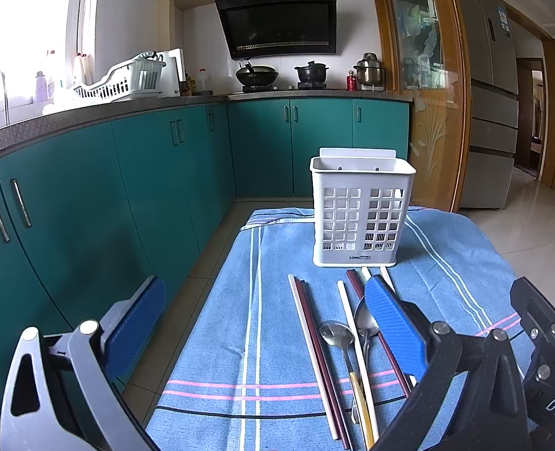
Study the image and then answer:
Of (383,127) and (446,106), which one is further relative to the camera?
(383,127)

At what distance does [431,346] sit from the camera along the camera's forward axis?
0.206ft

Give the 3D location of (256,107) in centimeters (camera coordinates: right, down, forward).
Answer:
(-13.5, -77.9, 146.8)

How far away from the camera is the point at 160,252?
2.639 ft

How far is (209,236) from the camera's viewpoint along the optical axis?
1291 mm

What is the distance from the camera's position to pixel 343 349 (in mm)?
241

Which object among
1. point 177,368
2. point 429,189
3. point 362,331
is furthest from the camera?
point 429,189

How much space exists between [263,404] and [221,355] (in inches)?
3.05

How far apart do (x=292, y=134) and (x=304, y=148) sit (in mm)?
126

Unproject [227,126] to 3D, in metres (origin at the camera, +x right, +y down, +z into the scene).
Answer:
(-0.334, -0.667, 1.524)

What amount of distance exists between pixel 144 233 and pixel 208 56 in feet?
5.885

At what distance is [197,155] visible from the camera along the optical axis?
1.098m

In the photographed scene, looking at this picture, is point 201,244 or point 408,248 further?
point 201,244

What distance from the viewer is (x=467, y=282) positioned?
0.294 meters

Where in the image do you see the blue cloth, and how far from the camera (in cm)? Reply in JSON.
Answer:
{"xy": [224, 331], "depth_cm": 27.4}

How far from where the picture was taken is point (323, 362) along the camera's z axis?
0.752 ft

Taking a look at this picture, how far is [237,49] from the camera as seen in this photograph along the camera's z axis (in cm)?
161.5

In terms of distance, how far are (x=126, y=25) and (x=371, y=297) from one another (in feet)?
5.936
